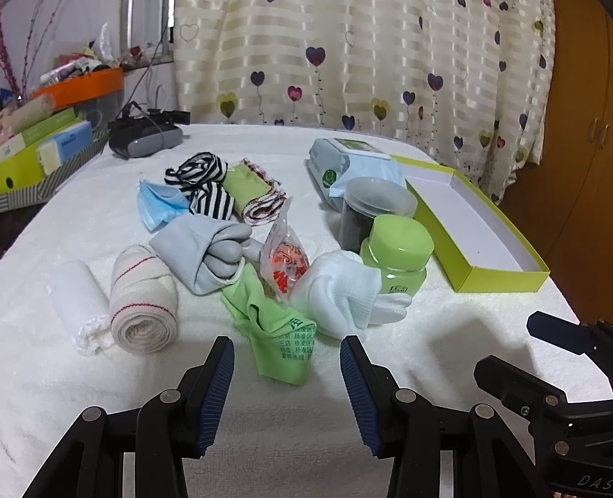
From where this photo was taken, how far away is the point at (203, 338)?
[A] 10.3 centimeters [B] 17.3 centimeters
B
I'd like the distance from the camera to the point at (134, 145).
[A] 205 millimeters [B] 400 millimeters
B
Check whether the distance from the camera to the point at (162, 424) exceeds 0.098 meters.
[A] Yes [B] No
B
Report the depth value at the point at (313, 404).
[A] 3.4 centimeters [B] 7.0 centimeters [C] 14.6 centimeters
C
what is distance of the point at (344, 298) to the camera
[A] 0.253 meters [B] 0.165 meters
B
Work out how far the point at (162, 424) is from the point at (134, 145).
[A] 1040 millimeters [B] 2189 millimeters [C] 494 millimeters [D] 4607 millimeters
C
